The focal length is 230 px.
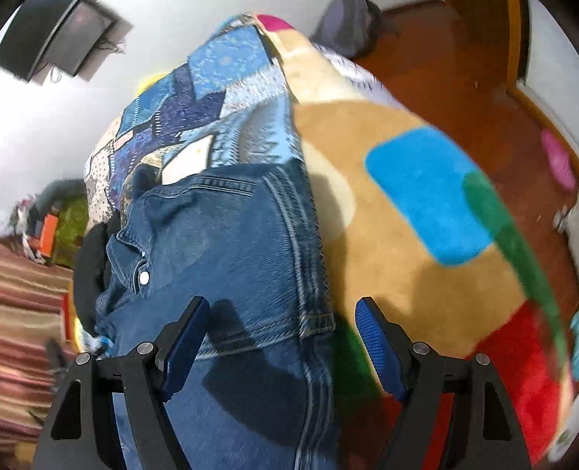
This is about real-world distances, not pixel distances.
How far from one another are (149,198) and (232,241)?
13.8 cm

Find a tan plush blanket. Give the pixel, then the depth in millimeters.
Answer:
(402,236), 130 millimeters

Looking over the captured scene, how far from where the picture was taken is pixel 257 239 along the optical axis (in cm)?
12.3

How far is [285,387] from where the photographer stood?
0.090 m

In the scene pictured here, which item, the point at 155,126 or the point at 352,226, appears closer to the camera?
the point at 352,226

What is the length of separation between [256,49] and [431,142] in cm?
47.6

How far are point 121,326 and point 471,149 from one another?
1045 millimetres

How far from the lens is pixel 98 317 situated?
0.316m

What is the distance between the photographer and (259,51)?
0.412m

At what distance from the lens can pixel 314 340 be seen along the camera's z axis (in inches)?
4.02

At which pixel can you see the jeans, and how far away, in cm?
(230, 255), 13.0 cm

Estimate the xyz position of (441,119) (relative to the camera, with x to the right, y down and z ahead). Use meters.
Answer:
(0.577, -0.439, 0.666)

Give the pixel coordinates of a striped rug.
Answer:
[18, 294]

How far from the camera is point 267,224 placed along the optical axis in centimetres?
12.2

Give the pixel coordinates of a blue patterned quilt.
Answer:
[196, 103]

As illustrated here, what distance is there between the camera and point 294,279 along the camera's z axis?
0.107 m

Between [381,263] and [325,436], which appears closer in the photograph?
[325,436]

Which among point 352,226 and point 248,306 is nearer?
point 248,306

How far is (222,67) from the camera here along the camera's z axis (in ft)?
1.417

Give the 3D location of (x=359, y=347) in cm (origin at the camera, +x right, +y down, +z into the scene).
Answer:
(3.8, 6.1, 11.3)

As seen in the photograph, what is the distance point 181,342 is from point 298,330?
0.168 feet

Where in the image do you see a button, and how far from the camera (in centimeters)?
[144, 277], 25.3 centimeters
